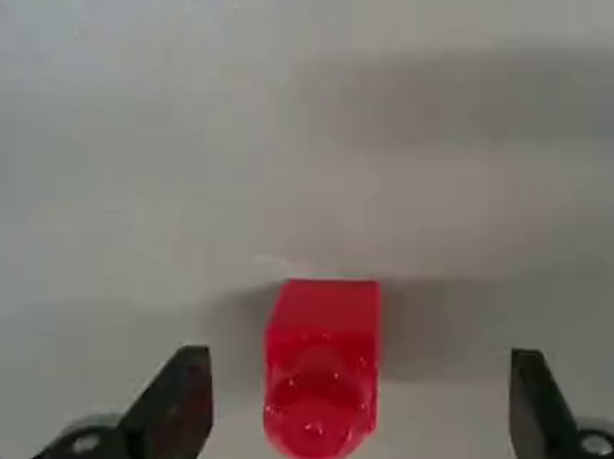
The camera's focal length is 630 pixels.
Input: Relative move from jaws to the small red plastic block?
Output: 12 mm to the left; 5 mm up; 13 mm forward
